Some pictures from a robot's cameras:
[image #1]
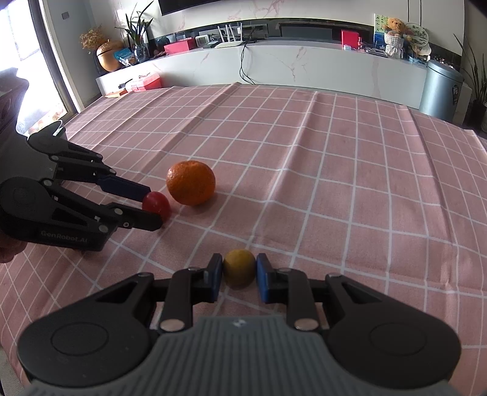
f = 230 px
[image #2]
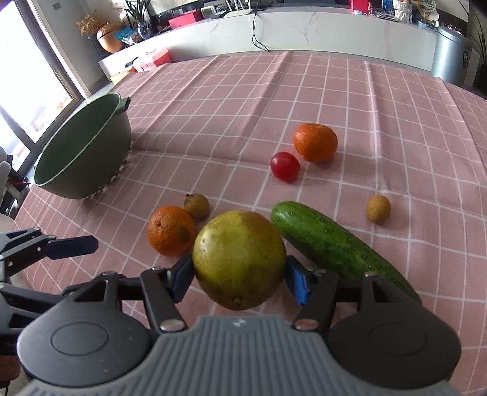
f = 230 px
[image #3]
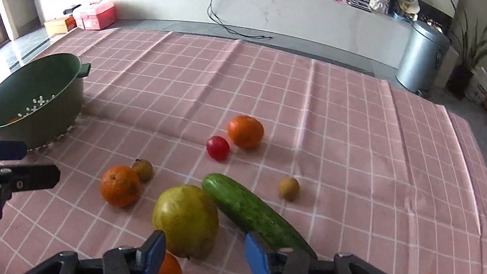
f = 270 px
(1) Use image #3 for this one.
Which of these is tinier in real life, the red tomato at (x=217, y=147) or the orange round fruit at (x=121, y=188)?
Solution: The red tomato.
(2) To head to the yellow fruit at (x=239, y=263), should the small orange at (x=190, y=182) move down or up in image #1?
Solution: Down.
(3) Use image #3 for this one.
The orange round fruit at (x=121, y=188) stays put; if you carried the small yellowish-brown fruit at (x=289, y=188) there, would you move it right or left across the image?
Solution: Left.
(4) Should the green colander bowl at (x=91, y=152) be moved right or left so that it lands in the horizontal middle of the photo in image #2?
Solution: Right.
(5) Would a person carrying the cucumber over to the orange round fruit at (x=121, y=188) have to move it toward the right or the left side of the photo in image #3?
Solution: Left.
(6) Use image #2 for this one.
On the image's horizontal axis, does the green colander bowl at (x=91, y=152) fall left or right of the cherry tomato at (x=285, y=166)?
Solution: Left.
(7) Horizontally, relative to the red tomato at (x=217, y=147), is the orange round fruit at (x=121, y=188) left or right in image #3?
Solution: Left.
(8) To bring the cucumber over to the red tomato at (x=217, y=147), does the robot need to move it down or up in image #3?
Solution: Up.
